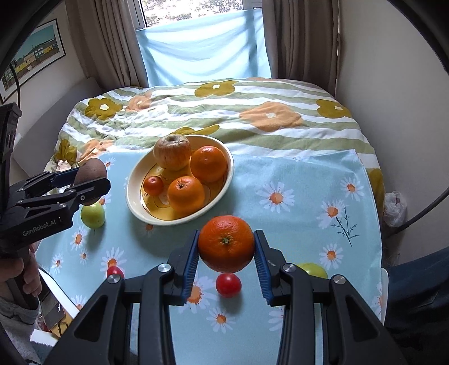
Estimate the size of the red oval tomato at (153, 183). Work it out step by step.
Actual size: about 3.5 cm
Edges: (153, 175), (153, 196)
Size in pixels = 196 - 175 = 21 px
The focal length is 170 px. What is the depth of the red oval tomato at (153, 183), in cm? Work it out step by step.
Depth = focal length * actual size / size in pixels = 170 * 3.5 / 21 = 28.3 cm
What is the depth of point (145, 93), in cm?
108.9
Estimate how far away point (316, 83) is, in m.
1.04
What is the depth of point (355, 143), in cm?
52.1
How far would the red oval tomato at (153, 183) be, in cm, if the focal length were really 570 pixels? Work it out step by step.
Depth = focal length * actual size / size in pixels = 570 * 3.5 / 21 = 95.0 cm
